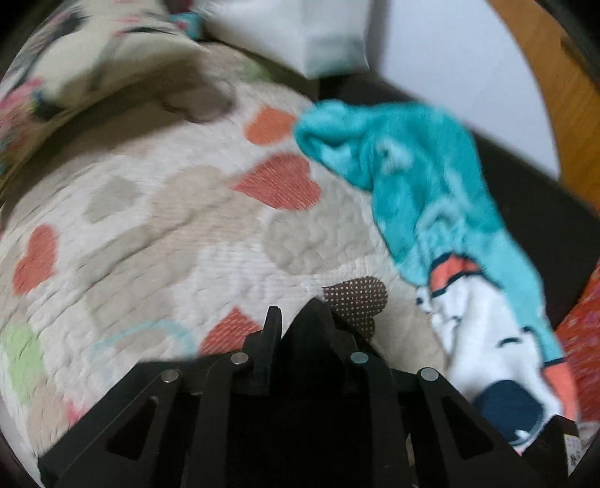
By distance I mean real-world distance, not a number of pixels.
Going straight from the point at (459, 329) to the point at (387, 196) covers 17 centimetres.
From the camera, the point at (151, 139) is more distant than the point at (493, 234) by 3 centimetres.
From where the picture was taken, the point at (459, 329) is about 19 centimetres away.
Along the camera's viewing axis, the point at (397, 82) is 35 centimetres out.
